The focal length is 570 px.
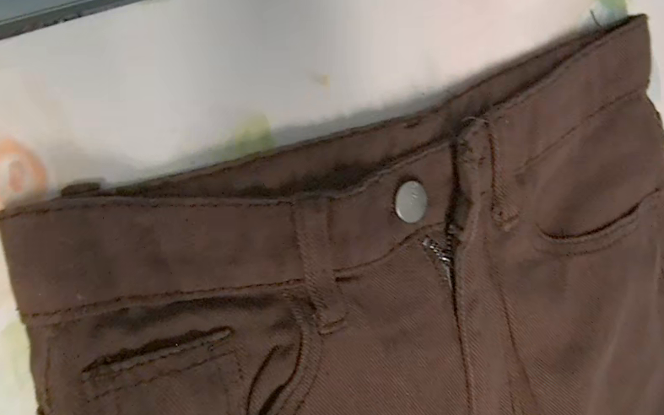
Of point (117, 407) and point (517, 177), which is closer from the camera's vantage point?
point (117, 407)

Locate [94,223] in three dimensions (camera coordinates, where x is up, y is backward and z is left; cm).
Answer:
(-0.6, -18.7, 8.1)

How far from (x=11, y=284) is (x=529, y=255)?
0.242 meters

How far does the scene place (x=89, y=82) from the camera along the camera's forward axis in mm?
198

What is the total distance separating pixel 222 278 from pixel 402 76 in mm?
127

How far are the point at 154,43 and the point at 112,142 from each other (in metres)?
0.038

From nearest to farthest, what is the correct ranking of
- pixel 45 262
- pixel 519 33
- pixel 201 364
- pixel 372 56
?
1. pixel 45 262
2. pixel 201 364
3. pixel 372 56
4. pixel 519 33

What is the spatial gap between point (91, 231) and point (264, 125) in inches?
3.24

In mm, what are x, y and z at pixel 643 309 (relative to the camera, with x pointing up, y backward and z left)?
(-60, -349, -186)

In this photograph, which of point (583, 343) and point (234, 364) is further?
point (583, 343)

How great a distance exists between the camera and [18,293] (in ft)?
0.578

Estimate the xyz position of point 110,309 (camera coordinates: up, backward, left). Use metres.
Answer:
(-0.033, -0.188, 0.077)

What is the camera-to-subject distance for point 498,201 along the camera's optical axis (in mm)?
288

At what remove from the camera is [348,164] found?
9.76 inches

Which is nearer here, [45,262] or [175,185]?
[45,262]

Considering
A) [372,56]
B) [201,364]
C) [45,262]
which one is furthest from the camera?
[372,56]

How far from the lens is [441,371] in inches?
10.51

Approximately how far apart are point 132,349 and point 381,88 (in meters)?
0.154

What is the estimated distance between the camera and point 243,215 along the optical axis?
0.707 feet

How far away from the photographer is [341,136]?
0.810ft

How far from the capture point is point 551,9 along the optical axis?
332 mm

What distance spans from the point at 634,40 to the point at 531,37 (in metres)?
0.067

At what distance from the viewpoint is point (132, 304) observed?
0.630 feet
